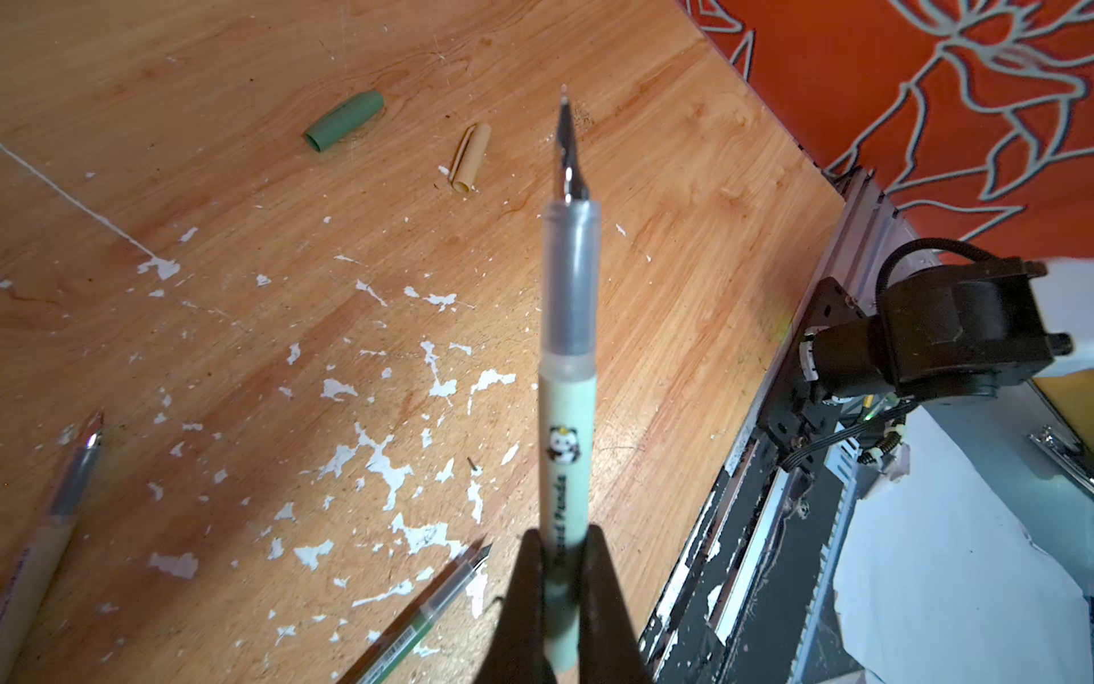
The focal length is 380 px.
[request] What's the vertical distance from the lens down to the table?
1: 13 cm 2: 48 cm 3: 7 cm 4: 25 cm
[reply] 4
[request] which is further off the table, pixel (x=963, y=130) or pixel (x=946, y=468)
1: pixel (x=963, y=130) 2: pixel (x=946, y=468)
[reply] 1
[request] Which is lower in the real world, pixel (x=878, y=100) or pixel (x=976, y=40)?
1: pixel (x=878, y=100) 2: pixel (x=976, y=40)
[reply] 1
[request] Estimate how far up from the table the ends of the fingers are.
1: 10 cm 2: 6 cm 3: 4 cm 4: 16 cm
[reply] 4
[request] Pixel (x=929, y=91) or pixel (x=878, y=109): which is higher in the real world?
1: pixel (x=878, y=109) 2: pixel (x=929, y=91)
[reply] 2
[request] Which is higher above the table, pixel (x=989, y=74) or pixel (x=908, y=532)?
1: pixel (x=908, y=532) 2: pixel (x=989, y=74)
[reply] 2
